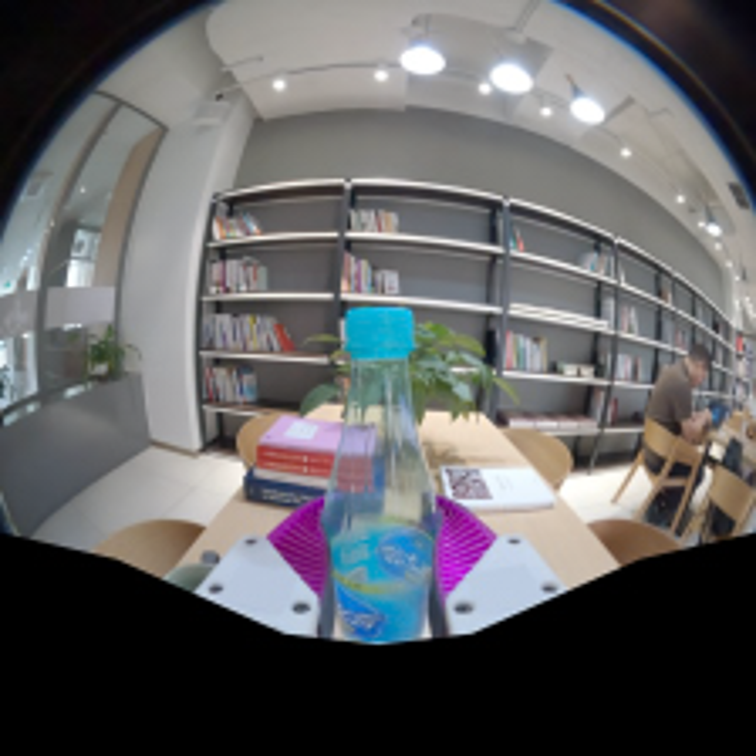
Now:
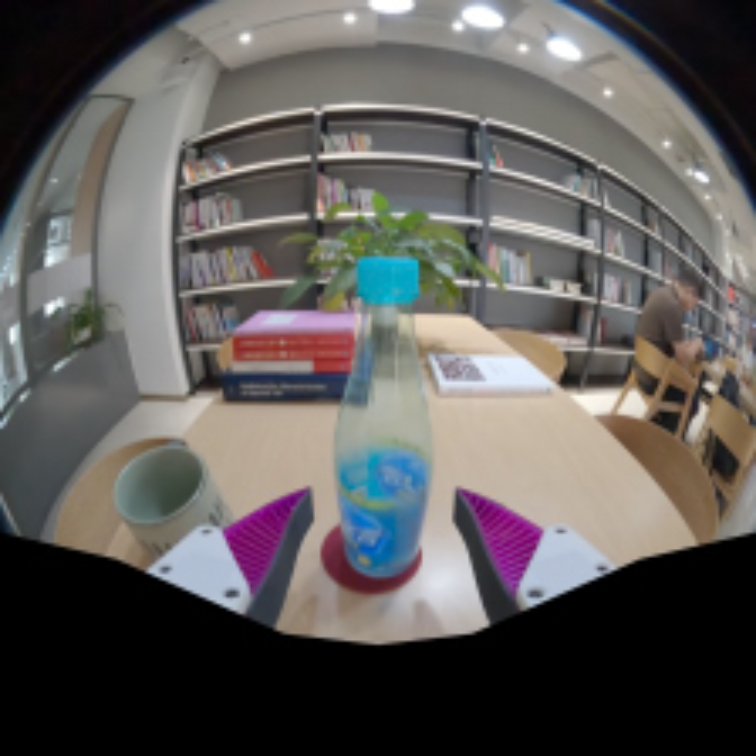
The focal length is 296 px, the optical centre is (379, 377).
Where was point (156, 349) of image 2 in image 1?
[172, 402]
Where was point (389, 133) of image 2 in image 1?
[415, 212]
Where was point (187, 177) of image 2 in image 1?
[216, 233]
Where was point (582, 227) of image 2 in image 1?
[597, 308]
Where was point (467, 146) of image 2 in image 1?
[490, 229]
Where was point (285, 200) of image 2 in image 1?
[311, 275]
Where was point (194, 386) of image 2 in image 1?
[206, 443]
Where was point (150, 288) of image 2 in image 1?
[171, 341]
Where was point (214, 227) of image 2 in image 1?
[240, 292]
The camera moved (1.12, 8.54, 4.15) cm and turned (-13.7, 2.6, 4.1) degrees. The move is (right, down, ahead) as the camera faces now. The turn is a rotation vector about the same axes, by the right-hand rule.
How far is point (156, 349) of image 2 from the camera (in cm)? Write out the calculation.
In image 1: (172, 402)
Lens distortion: too large to triangulate
Depth ≈ 178.6 cm
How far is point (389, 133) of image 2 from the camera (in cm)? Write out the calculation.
In image 1: (415, 212)
Lens distortion: too large to triangulate
Depth ≈ 157.3 cm
